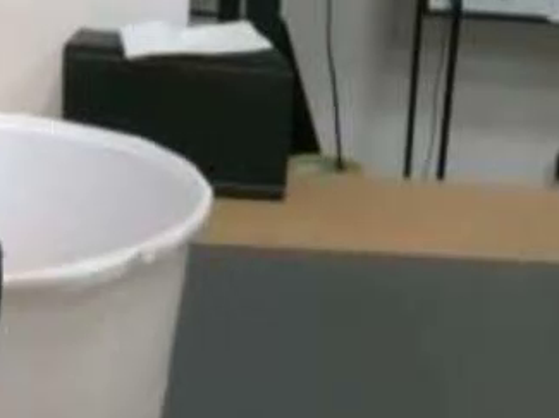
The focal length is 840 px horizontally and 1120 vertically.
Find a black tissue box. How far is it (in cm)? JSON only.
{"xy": [219, 107], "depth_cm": 73.1}
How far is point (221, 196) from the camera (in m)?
0.754
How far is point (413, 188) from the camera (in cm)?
86.1
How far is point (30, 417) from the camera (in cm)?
27.4
